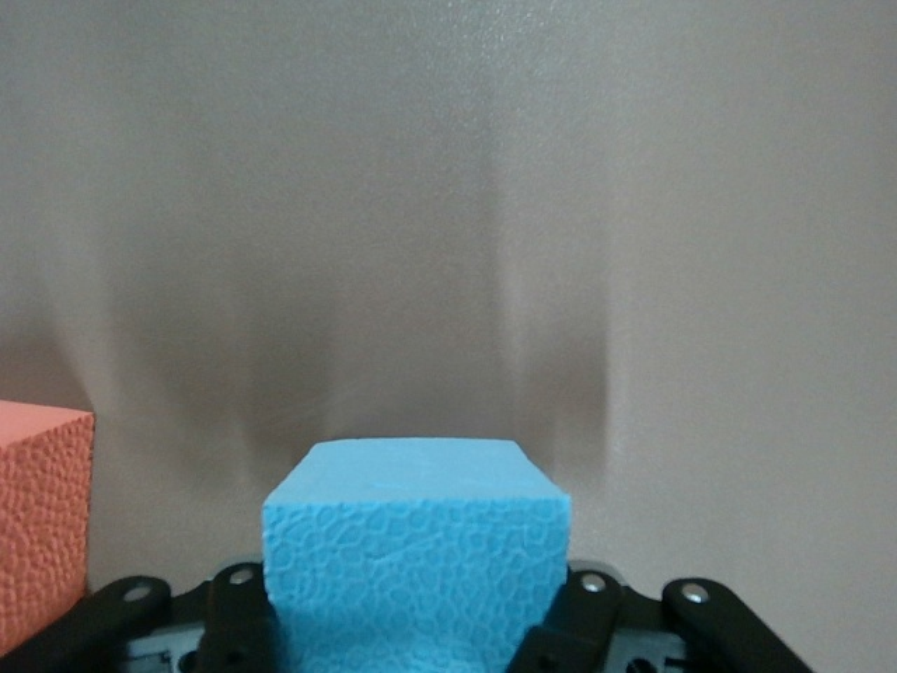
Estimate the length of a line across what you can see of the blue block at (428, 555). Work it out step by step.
True size ~ 5.7 cm
Edges: (264, 555), (565, 555)
Size in the image = 565 - 264 = 301 px
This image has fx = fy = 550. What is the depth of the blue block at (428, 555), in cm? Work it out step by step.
Depth = focal length * true size / size in the image = 550 * 5.7 / 301 = 10.4 cm
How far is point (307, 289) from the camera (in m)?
0.158
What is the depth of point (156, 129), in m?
0.151
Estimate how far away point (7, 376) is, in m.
0.160
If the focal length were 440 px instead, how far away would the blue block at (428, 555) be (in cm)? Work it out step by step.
Depth = focal length * true size / size in the image = 440 * 5.7 / 301 = 8.3 cm
